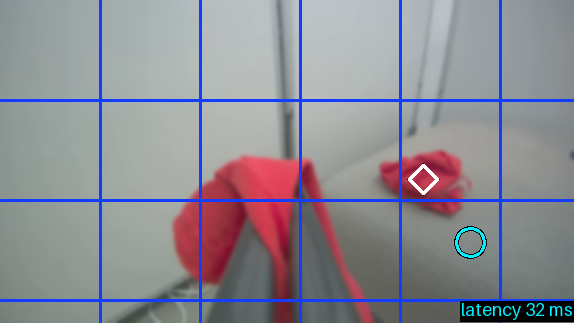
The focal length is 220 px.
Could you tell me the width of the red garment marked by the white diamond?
15.8 cm.
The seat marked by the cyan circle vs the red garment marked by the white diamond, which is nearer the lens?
The seat.
